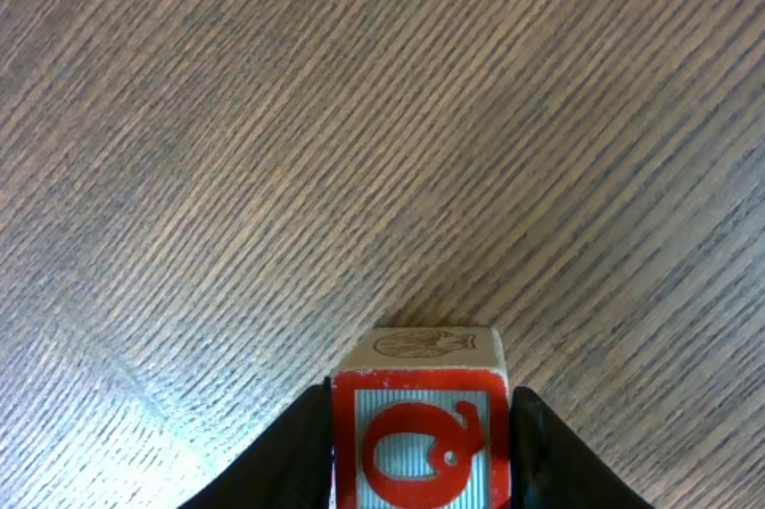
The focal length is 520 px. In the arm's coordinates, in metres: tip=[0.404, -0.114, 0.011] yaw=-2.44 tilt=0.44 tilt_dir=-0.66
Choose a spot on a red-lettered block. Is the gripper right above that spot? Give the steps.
Red-lettered block: at (419, 353)
Spot straight below the gripper: (420, 411)
Offset right in the picture ≈ 0.000 m
Offset up in the picture ≈ 0.011 m
Picture right, in the arm's axes = (cos(yaw), sin(yaw)) = (cos(-2.44), sin(-2.44)) = (-0.764, -0.645)
Picture up, in the arm's axes = (-sin(yaw), cos(yaw)) = (0.645, -0.764)
Move = offset right * picture right + offset up * picture up = 0.000 * (-0.764, -0.645) + 0.011 * (0.645, -0.764) = (0.007, -0.008) m
Target = tip + move = (0.404, -0.114) + (0.007, -0.008) = (0.411, -0.122) m
Distance to move = sqrt(0.007^2 + (-0.008)^2) = 0.011 m
Lined up (within 0.02 m)? 0.011 < 0.02, so yes
